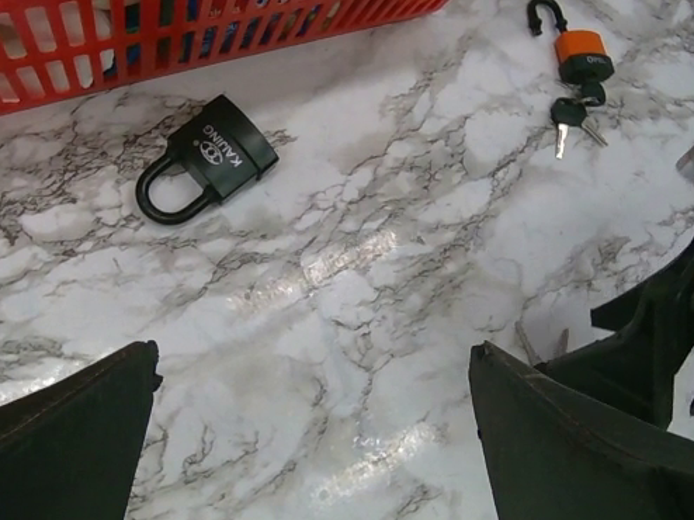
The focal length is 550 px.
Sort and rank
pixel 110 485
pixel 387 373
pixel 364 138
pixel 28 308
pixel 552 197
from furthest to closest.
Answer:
pixel 552 197 → pixel 364 138 → pixel 387 373 → pixel 28 308 → pixel 110 485

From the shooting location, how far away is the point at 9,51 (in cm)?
26.8

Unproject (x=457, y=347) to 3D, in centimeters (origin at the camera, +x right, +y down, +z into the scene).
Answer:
(8.1, 6.5, 40.3)

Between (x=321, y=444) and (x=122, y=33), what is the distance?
0.267 m

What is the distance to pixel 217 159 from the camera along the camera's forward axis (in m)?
0.346

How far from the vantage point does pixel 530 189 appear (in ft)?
1.514

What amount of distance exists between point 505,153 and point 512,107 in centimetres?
4.5

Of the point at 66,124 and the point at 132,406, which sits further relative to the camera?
the point at 66,124

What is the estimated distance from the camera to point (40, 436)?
0.290 ft

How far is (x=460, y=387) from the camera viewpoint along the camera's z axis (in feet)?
1.302

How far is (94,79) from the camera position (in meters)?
0.329

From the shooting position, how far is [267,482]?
0.335 metres

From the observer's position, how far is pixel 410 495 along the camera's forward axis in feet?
1.198

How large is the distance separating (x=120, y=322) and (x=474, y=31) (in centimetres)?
37.1

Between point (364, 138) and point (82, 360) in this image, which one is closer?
point (82, 360)

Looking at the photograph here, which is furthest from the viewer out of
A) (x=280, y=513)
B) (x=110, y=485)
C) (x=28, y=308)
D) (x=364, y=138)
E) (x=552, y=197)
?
(x=552, y=197)

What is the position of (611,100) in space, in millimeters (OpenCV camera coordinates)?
(245, -148, 520)

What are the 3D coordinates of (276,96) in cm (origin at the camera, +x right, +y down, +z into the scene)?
(-5.1, -11.7, 40.0)

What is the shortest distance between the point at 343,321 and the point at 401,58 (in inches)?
8.60

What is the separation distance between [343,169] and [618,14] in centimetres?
35.1

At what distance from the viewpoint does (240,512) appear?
0.326m

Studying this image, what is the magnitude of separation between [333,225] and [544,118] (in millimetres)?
225

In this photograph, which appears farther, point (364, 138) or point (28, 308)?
point (364, 138)
